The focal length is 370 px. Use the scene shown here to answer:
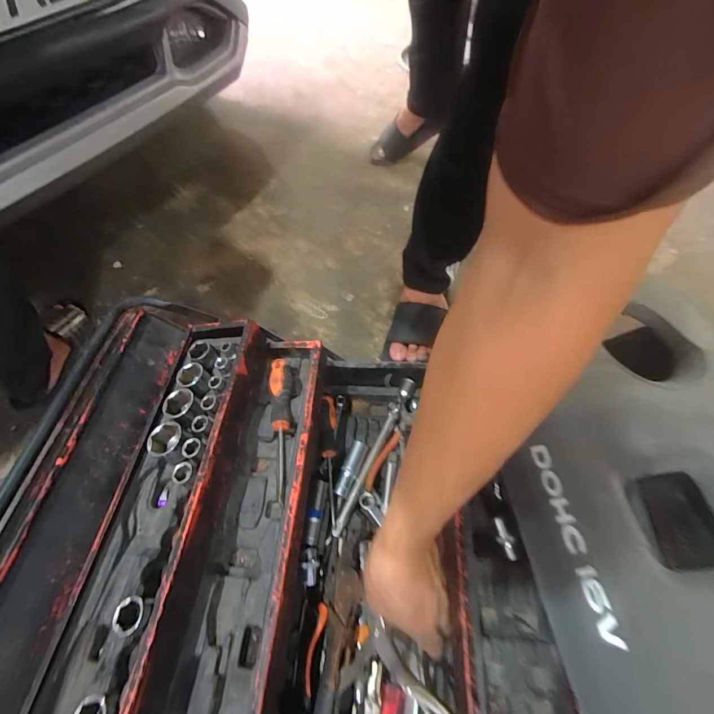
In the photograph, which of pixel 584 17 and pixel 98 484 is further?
pixel 98 484

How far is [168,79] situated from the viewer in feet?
2.497

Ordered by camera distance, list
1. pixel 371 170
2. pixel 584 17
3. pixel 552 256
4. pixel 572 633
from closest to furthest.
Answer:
pixel 584 17, pixel 552 256, pixel 572 633, pixel 371 170

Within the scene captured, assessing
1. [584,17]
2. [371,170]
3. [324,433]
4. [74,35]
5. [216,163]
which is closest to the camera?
[584,17]

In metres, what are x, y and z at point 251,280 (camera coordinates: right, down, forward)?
(-0.240, -0.175, 0.845)

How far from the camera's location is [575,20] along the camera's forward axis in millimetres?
119

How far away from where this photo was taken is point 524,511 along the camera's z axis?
0.317 metres

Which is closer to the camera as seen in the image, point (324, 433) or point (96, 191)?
point (324, 433)

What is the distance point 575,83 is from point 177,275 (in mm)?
872

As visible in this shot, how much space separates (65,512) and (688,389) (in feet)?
2.078

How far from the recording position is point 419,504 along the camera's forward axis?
0.916ft

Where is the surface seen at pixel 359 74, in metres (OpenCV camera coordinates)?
(0.012, -1.308, 1.709)

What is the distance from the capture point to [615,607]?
0.867ft

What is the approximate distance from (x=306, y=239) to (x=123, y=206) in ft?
1.692

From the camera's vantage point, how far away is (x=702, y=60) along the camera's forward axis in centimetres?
10.7

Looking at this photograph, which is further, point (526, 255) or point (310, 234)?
point (310, 234)

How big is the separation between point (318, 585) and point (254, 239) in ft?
2.550

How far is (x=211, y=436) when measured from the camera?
0.409 metres

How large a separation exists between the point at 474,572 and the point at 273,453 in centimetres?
26.5

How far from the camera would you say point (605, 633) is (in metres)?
0.261

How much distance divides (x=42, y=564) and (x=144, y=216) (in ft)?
3.072

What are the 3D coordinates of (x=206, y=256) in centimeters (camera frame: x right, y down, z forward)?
(-36.4, -24.3, 89.1)

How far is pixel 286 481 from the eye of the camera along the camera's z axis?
17.02 inches
